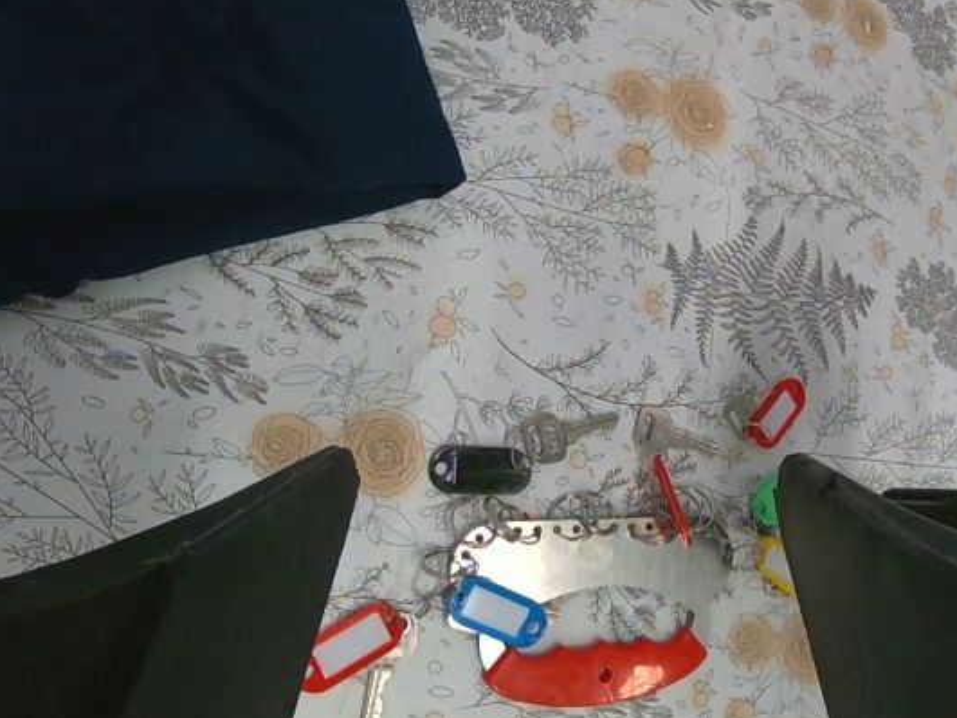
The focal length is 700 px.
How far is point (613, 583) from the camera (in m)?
0.35
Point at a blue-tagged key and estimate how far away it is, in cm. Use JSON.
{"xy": [483, 607], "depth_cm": 31.4}
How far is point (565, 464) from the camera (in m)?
0.35
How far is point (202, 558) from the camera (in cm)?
9.0
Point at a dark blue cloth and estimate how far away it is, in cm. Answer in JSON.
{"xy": [206, 92], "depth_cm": 27.4}
